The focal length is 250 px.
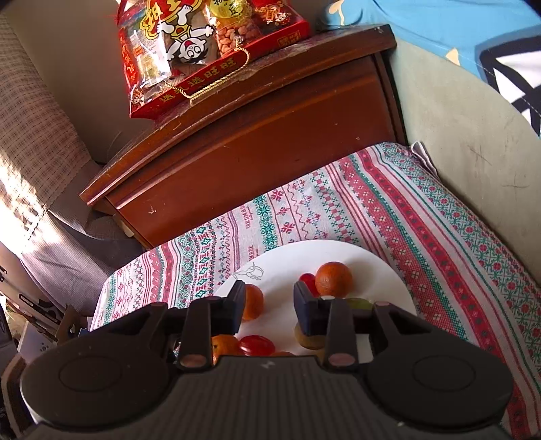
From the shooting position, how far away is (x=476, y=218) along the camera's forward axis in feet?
0.57

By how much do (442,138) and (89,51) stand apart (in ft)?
2.88

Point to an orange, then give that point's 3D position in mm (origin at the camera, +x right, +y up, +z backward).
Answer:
(333, 279), at (52, -40, -189)

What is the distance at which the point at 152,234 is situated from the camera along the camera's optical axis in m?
0.39

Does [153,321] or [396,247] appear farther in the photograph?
[396,247]

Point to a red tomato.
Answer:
(307, 281)

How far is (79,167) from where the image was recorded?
0.51 meters

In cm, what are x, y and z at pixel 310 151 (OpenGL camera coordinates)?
(5.6, 9.8, -31.1)

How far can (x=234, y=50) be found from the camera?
36.5 centimetres

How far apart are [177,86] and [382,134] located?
1.248ft

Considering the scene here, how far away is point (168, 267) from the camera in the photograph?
355 millimetres

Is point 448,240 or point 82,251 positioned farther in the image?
point 82,251

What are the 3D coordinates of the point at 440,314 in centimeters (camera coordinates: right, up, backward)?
(12.9, -6.5, -14.7)

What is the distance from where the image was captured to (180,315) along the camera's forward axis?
9.0 centimetres

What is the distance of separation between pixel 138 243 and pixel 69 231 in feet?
0.64

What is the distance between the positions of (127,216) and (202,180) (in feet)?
0.50

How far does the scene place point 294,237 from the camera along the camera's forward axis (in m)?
0.28

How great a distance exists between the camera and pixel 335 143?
304 mm

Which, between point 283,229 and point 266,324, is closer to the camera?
point 266,324

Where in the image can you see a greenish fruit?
(309,338)
